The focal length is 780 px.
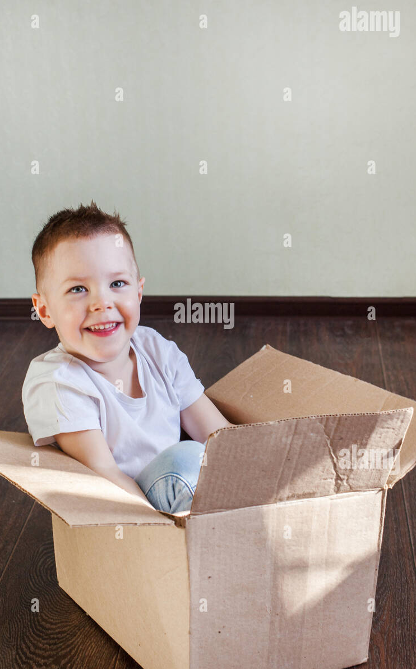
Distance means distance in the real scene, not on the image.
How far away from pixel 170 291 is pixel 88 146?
1.63 ft

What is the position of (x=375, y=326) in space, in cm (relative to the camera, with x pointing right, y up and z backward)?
(50, 2, -233)

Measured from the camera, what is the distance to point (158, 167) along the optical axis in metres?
2.30

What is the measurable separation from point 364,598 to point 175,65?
1.66m

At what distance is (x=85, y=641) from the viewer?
1.10 meters

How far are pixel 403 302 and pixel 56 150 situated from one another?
1.14 metres

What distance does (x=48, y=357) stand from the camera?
1.13m

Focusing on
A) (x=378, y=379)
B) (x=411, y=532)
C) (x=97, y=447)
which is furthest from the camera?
(x=378, y=379)

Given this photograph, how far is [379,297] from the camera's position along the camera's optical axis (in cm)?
239

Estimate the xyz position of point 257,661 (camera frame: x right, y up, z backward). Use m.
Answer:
(0.06, -0.40, -0.96)

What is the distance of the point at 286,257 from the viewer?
2.37 m

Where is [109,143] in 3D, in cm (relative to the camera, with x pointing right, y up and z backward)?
(-29, 56, -229)

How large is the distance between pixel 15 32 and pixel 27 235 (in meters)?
0.58

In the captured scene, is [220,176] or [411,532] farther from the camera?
[220,176]

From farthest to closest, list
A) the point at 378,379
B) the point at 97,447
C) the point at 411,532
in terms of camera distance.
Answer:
the point at 378,379, the point at 411,532, the point at 97,447

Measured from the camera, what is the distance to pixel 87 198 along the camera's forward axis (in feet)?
7.65

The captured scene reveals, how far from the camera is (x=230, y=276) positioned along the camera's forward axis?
2394 mm

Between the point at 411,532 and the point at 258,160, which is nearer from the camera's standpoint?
the point at 411,532

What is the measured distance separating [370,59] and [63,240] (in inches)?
56.6

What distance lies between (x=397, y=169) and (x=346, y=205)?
6.9 inches

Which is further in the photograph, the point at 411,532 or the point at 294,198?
the point at 294,198

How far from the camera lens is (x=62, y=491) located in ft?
2.70

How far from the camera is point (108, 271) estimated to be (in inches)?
43.3
